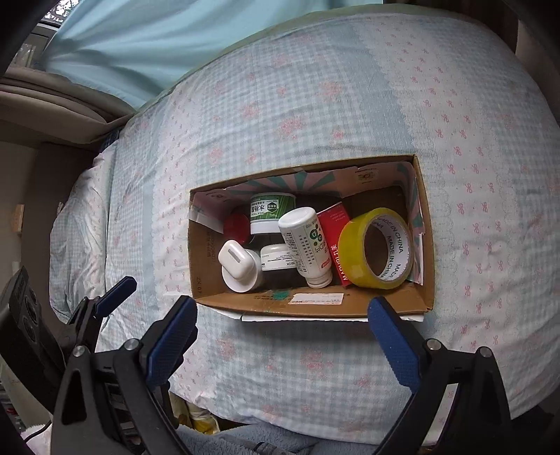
What's the as-the-crow-flies distance from the spot at pixel (98,214) to the spot at pixel (375,244) (cm)? Leave out the unit.

93

What's the distance to the spot at pixel (375,244) from the camera position (cm)? Leave out the unit.

28

Distance between the spot at pixel (293,79) and the spot at pixel (327,362) please
(in cm) Leave out the unit.

53

